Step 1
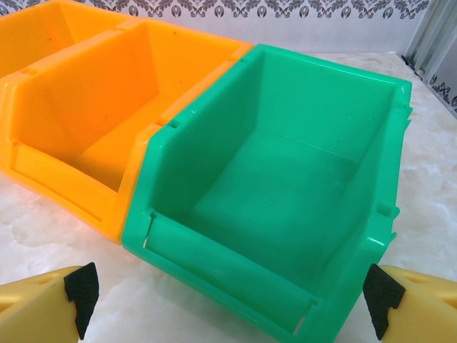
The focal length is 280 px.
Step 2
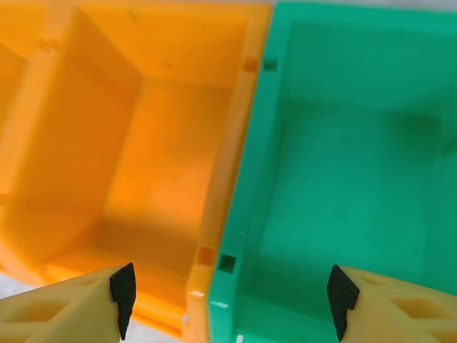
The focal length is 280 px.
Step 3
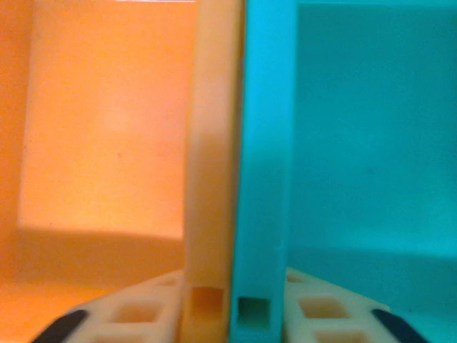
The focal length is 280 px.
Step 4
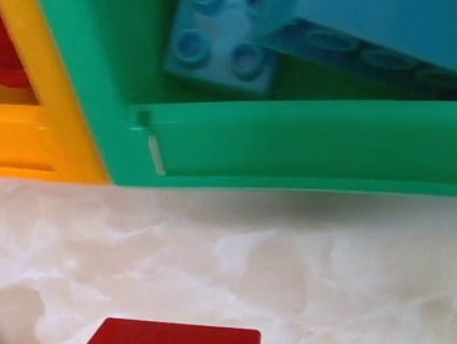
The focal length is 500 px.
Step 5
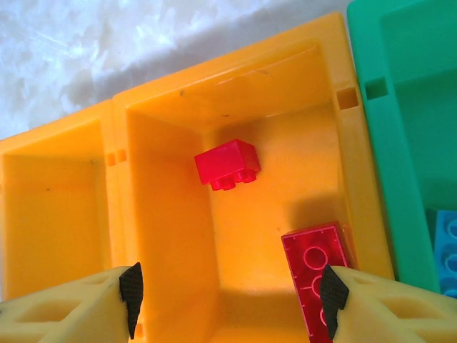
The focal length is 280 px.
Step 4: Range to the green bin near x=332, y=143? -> The depth is 5 in.
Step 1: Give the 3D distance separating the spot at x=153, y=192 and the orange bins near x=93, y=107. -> 5 in or so.
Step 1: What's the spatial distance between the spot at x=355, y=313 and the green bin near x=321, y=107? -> My estimate is 6 in.
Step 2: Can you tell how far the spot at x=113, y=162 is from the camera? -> About 8 in.
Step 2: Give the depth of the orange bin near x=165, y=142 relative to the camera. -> It's 8 in away.
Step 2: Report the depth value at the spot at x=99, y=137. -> About 8 in from the camera.
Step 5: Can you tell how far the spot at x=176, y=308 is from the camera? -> About 6 in from the camera.
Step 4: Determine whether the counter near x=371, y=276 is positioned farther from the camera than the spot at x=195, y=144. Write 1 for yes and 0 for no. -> 1
